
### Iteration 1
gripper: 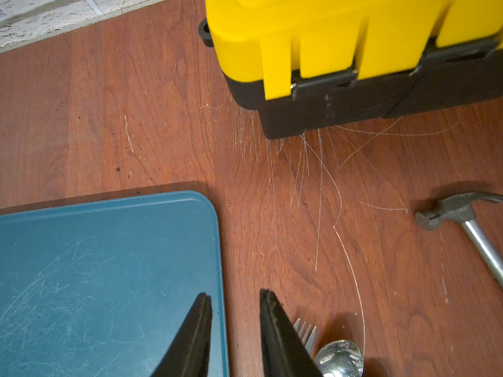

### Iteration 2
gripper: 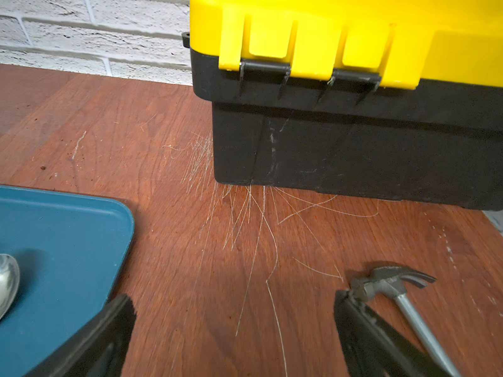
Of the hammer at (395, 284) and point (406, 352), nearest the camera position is point (406, 352).
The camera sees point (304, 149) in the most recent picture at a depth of 19.2 cm.
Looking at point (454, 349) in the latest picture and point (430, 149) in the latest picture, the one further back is point (430, 149) in the latest picture.
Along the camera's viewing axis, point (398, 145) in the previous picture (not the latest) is 21.9 cm out.
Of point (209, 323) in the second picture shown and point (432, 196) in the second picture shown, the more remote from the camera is point (432, 196) in the second picture shown.
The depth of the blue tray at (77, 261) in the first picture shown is 24.5 cm.
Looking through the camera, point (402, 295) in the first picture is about 19.9 cm away.
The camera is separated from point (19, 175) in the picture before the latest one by 28.2 cm.
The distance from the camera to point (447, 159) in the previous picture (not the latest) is 21.1 cm.
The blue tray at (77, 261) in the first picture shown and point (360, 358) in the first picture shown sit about 31.1 cm from each other.
